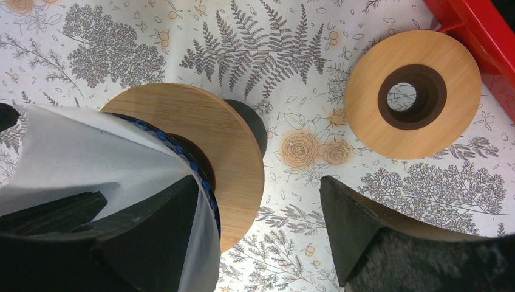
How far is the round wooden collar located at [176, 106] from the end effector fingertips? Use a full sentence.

The distance separating the round wooden collar located at [176, 106] from the fingertips is 0.065 m.

